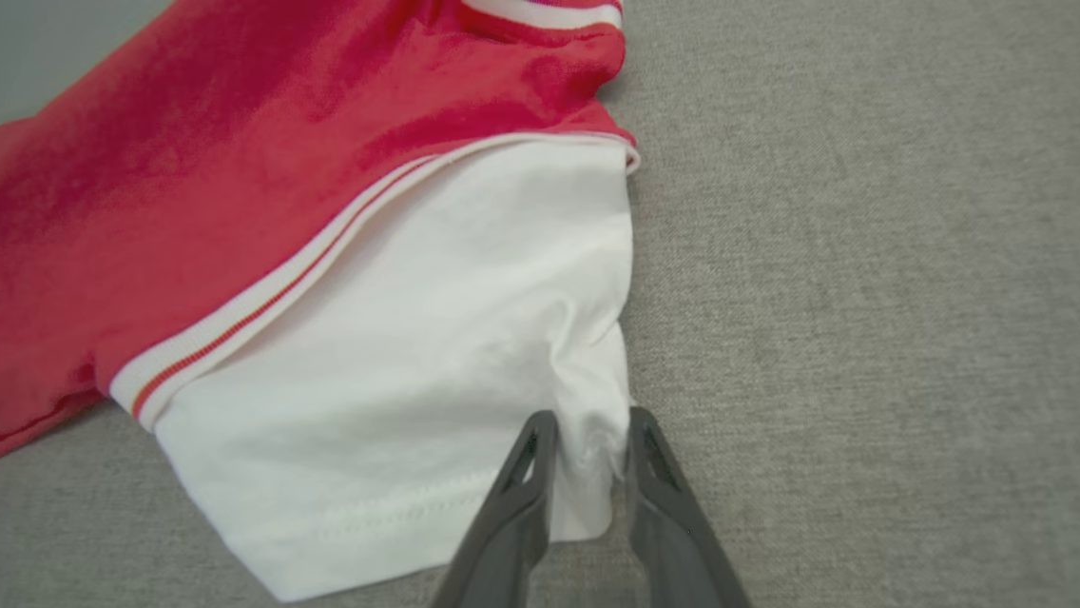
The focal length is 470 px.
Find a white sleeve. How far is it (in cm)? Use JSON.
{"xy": [402, 380], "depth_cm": 10.0}
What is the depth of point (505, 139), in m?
0.115
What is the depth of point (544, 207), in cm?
11.1
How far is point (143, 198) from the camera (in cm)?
15.6
